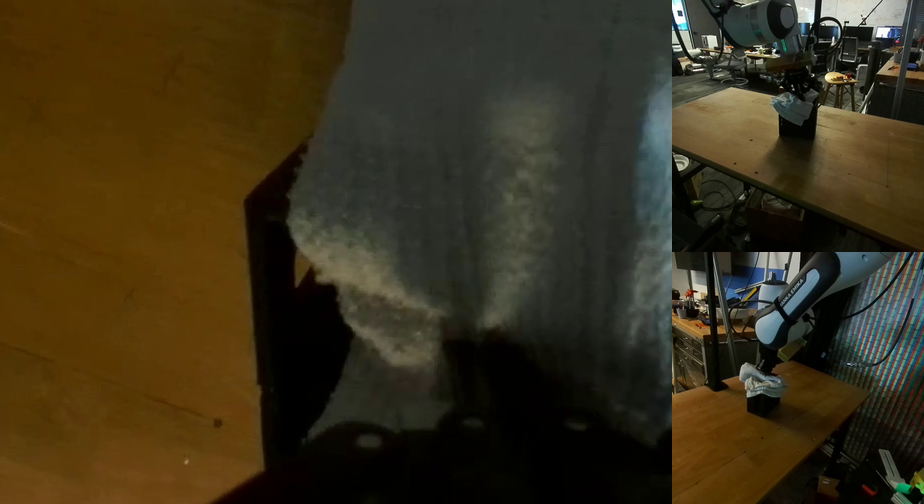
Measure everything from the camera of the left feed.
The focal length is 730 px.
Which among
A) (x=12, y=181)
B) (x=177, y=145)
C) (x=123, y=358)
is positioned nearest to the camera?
(x=177, y=145)

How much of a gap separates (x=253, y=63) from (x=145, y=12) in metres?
0.047

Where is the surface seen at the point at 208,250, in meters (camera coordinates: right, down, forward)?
(-0.057, 0.000, 0.329)

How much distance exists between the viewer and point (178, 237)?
1.083 ft

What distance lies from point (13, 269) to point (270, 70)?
170 millimetres

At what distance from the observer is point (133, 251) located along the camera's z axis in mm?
339

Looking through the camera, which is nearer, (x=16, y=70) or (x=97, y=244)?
(x=16, y=70)

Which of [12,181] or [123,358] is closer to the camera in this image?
[12,181]

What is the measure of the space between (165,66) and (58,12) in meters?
0.048

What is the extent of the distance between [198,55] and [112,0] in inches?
1.54

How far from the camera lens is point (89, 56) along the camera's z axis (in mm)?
306

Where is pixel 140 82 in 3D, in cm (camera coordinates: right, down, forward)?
(-7.9, -6.9, 30.4)

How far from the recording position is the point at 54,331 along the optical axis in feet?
1.213

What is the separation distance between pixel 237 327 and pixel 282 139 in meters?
0.094

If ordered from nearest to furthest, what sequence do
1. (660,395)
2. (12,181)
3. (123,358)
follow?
(660,395), (12,181), (123,358)

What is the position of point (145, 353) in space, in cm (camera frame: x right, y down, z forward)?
(-9.4, 5.0, 36.1)

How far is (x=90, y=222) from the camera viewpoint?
0.338 m

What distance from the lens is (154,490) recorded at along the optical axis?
15.69 inches

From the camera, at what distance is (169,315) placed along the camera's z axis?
1.144 feet

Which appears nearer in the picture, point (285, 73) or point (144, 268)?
point (285, 73)

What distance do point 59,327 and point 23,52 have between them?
0.133 metres

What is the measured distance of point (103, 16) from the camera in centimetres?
29.7

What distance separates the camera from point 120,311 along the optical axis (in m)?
0.355
